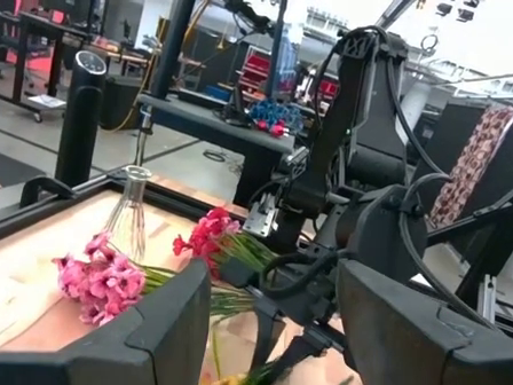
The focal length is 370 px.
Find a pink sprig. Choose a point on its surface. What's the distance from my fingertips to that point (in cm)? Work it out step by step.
Where the fingertips would meet: pixel (275, 274), depth ~ 11.0 cm
Pink sprig: pixel (102, 282), depth ~ 39.4 cm
Forward = object depth - fingertip depth = 39.4 - 11.0 = 28.4 cm
Right of the fingertips ~ -15.8 cm
Down from the fingertips ~ 5.8 cm
Straight-line distance = sqrt(forward**2 + right**2 + down**2) = sqrt(28.4**2 + (-15.8)**2 + 5.8**2) = 33.0 cm
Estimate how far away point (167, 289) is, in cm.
8.3
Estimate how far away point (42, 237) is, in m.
0.518
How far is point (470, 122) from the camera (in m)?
4.908
